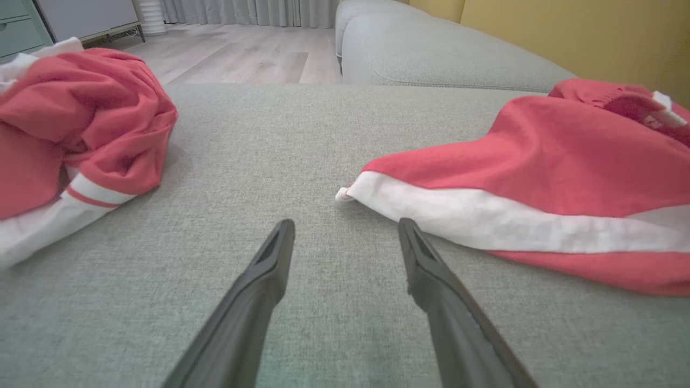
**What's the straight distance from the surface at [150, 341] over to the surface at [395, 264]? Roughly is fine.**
They're about 0.12m apart.

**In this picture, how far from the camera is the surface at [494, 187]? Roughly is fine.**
Around 0.15m.

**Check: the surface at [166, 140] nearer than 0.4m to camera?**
Yes.

